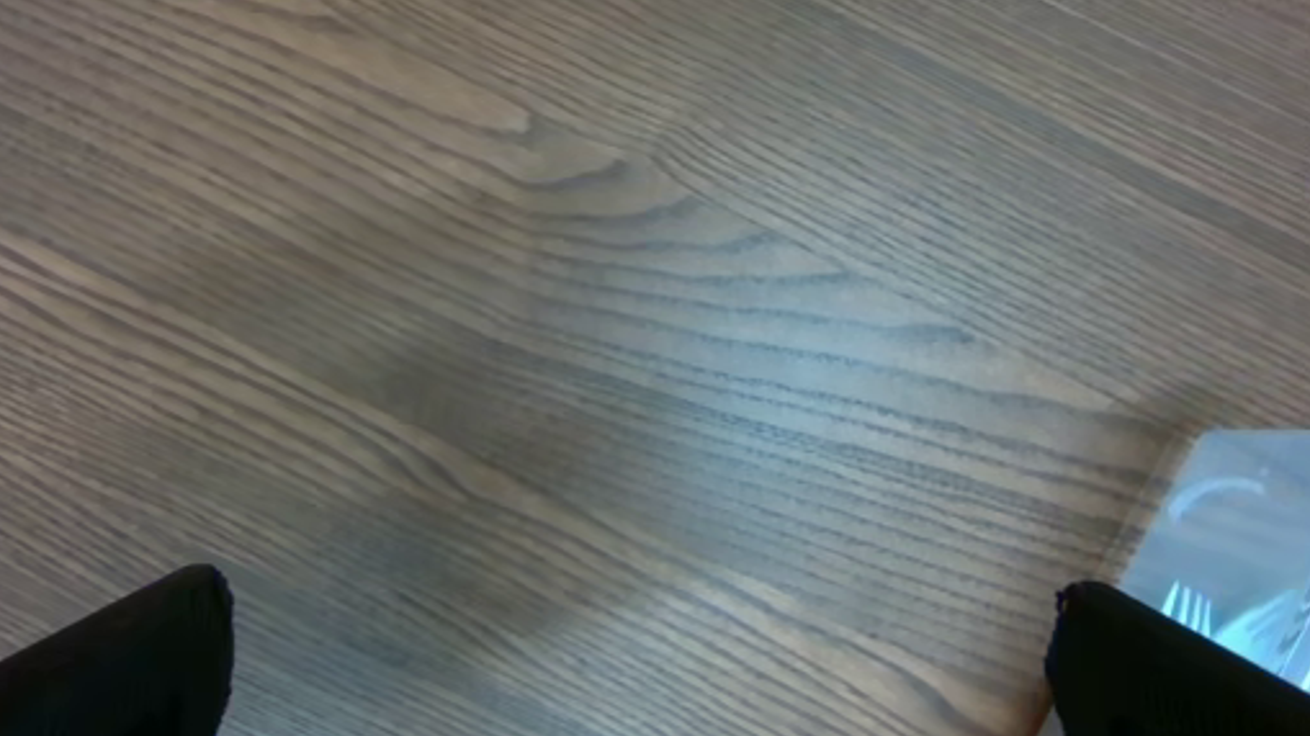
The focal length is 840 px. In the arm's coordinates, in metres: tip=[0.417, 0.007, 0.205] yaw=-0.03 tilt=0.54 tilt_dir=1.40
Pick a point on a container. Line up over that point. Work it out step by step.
Container: pixel (1226, 546)
Where the gripper would land: (595, 453)
Gap right in the picture: about 0.244 m
Gap up in the picture: about -0.036 m
Picture right, in the arm's axes = (cos(yaw), sin(yaw)) = (cos(-0.03), sin(-0.03)) = (1.000, -0.030)
Picture up, in the arm's axes = (-sin(yaw), cos(yaw)) = (0.030, 1.000)
Move = gap right * picture right + gap up * picture up = 0.244 * (1.000, -0.030) + (-0.036) * (0.030, 1.000) = (0.243, -0.043) m
Target = tip + move = (0.417, 0.007) + (0.243, -0.043) = (0.660, -0.036) m
Distance to move = sqrt(0.243^2 + (-0.043)^2) = 0.247 m
Lined up before the move (within 0.02 m)? 0.247 >= 0.02, so no
